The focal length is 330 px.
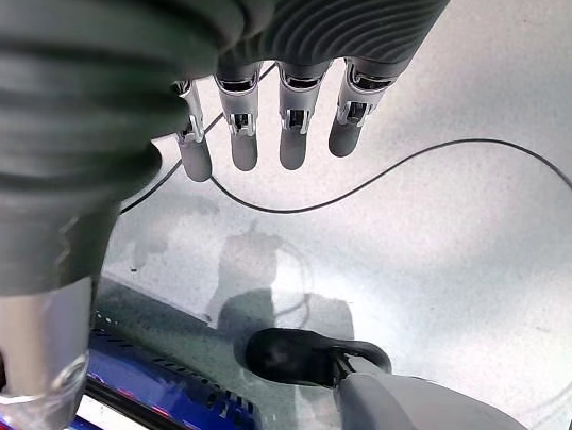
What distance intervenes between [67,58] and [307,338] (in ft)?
1.356

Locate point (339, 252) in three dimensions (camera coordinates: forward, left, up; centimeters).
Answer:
(47.3, -7.4, -5.2)

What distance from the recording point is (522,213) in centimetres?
51.1

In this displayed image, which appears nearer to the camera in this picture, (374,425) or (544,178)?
(374,425)

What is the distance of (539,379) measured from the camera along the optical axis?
1.539 ft

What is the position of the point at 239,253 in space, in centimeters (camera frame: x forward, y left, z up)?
(46.1, 6.5, -5.3)

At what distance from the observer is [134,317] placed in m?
0.431

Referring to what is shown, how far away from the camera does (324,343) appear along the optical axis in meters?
0.406

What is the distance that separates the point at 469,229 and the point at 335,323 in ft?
0.762

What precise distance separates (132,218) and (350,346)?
33.6 centimetres

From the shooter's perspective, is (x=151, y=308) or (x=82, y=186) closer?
(x=82, y=186)

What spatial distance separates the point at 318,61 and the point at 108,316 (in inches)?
18.06

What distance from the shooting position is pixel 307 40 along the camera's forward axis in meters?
0.075

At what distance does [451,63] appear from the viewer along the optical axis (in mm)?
551

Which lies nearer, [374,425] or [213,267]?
[374,425]

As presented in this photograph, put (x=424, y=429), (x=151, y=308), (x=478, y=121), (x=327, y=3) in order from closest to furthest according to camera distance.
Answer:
(x=327, y=3) → (x=424, y=429) → (x=151, y=308) → (x=478, y=121)

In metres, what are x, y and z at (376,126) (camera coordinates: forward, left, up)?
(0.521, -0.132, 0.130)

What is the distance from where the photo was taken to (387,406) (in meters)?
0.194

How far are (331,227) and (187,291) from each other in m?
0.218

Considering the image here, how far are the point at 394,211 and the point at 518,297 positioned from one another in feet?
0.670

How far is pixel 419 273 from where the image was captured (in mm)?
478

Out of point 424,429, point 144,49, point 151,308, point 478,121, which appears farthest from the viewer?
point 478,121

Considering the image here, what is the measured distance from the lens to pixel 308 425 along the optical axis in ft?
1.403
